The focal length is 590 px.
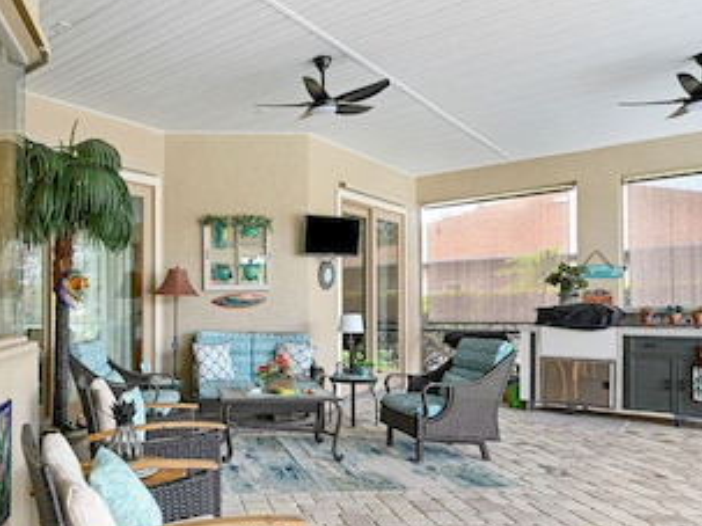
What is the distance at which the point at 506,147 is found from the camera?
8182 millimetres

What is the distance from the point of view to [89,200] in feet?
11.7

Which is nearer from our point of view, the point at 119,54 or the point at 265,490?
the point at 265,490

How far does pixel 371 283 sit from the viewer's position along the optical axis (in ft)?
27.5

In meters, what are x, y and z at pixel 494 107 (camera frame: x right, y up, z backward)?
(1.31, 1.54, -6.67)

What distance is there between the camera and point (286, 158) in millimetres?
6974

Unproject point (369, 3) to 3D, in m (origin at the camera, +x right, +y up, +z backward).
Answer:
(0.05, 1.73, -4.25)

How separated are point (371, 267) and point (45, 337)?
467 cm

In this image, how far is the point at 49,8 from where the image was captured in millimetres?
3800

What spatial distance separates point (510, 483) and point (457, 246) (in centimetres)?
521

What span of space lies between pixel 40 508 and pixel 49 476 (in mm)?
98

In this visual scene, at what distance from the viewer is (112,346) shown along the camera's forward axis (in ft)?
18.9

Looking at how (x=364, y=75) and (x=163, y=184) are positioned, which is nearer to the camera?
(x=364, y=75)

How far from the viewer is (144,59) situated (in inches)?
186

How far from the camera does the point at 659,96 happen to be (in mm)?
6651

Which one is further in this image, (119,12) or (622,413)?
(622,413)

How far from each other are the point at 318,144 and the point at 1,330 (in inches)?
202

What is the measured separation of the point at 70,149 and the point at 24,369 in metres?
1.78

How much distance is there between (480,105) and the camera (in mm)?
6562

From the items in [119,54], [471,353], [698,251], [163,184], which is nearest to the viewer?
[119,54]

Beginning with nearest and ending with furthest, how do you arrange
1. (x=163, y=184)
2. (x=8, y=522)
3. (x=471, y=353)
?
(x=8, y=522), (x=471, y=353), (x=163, y=184)

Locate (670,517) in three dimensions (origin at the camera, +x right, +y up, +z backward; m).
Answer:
(1.76, -1.50, -3.89)

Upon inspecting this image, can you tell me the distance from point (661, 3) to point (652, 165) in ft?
12.5
